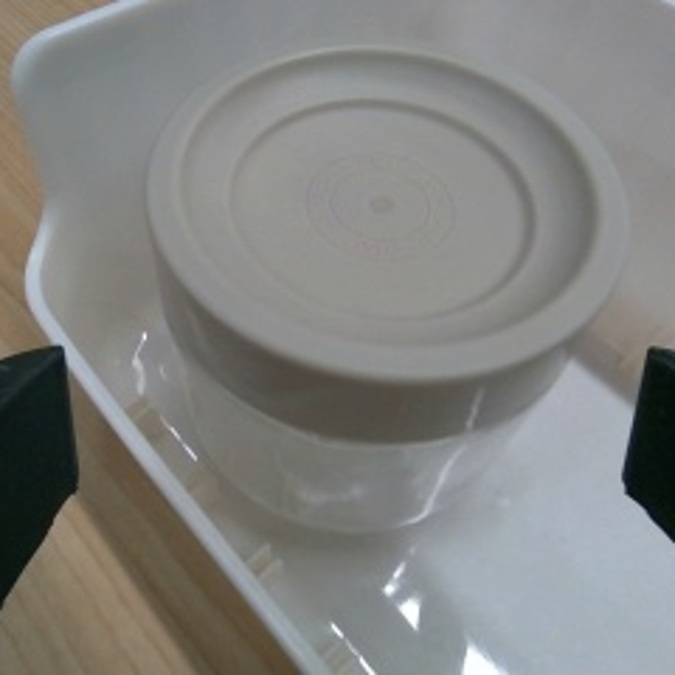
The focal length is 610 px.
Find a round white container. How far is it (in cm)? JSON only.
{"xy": [389, 212], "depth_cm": 10.2}
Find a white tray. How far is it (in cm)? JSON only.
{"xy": [538, 583], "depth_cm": 14.9}
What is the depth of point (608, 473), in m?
0.17
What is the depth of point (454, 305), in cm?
9.2
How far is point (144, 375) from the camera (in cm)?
17.7
